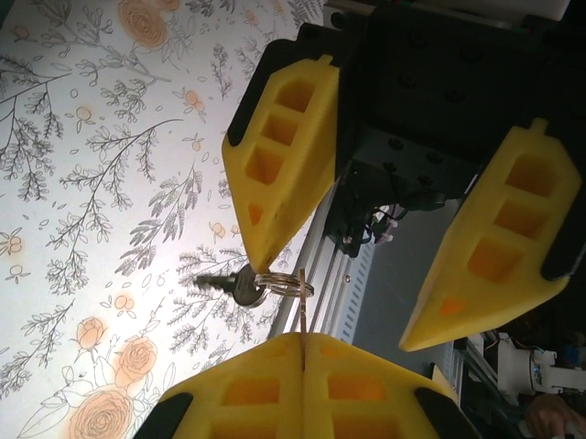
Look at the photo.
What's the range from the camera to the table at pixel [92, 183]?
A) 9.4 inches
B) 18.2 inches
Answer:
A
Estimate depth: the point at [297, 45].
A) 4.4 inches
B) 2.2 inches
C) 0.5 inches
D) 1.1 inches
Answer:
A
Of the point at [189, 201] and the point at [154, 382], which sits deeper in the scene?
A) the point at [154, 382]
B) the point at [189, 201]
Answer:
B
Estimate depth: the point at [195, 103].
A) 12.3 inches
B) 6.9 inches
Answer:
A
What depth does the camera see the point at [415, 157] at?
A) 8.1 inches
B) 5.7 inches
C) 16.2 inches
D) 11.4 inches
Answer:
B
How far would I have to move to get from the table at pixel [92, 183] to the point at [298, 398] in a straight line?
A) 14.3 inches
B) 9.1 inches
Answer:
B
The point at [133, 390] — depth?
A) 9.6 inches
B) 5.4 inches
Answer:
A
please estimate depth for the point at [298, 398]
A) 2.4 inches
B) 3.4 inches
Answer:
A
